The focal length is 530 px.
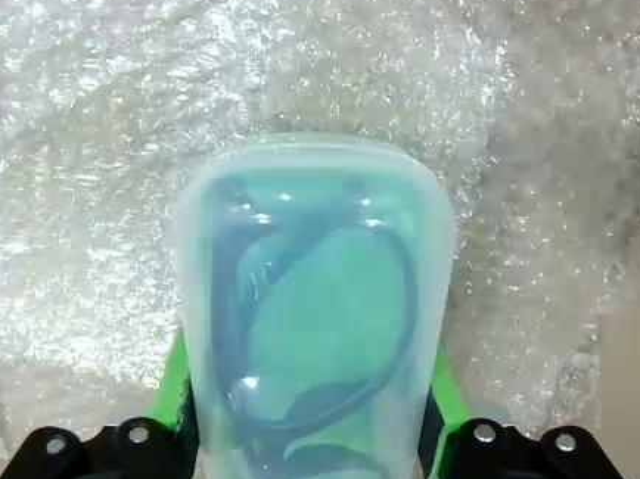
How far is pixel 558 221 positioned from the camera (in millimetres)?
150

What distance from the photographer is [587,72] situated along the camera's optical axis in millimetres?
133

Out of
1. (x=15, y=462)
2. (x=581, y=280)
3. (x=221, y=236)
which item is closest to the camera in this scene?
(x=15, y=462)

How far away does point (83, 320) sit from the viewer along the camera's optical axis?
0.559 feet

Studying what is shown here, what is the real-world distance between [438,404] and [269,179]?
6.2cm

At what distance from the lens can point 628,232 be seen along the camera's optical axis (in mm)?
148

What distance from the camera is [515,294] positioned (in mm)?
158

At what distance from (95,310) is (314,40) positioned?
11.2 cm

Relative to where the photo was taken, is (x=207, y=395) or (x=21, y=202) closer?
(x=207, y=395)

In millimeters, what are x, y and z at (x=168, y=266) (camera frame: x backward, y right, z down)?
(-161, -47, 8)

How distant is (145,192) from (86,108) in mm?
31

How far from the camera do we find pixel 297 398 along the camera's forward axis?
120 mm

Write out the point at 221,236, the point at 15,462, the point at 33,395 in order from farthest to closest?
the point at 33,395, the point at 221,236, the point at 15,462

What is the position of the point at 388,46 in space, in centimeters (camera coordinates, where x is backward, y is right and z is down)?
(-13.5, 1.8, -5.1)

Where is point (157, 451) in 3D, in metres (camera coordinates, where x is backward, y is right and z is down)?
(-0.093, -0.031, 0.041)

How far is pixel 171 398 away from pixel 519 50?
0.125m

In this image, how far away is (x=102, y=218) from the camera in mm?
156

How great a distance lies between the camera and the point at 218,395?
0.390ft

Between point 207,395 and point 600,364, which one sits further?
point 600,364

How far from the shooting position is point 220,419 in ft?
0.394

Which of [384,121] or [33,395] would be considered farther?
[33,395]

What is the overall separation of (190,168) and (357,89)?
52 millimetres

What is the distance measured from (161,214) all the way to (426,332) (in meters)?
0.085
